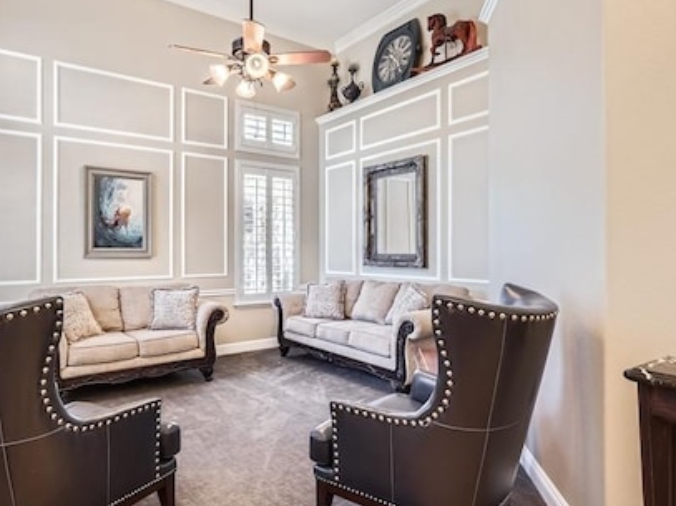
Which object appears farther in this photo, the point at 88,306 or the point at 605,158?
the point at 88,306

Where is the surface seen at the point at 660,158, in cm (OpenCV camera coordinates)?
(119, -36, 179)

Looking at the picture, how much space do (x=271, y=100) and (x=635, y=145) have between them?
4.91 meters

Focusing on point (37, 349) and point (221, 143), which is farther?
point (221, 143)

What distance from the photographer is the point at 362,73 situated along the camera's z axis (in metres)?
6.17

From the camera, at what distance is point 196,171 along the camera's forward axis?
17.5 feet

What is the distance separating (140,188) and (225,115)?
4.81 feet

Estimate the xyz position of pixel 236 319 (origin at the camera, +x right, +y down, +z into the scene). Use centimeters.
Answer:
(-134, 86, 564)

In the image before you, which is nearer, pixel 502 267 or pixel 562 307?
pixel 562 307

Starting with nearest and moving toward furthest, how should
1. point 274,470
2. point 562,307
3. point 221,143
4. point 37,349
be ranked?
point 37,349 < point 562,307 < point 274,470 < point 221,143

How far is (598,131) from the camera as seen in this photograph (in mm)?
1938

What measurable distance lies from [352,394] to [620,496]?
256cm

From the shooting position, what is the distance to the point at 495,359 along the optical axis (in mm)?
1720

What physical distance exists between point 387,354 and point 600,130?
2848mm

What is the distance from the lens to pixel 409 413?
6.30 feet

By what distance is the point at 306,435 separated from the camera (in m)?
3.29

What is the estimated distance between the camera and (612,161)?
6.14 feet

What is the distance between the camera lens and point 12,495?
1557 mm

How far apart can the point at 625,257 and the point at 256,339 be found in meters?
4.65

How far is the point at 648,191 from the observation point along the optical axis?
1.81 m

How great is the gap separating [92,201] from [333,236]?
10.2 feet

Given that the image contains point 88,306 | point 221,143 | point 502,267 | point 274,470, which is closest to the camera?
point 274,470

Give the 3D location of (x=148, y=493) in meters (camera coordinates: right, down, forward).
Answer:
(-0.92, 1.16, 2.06)
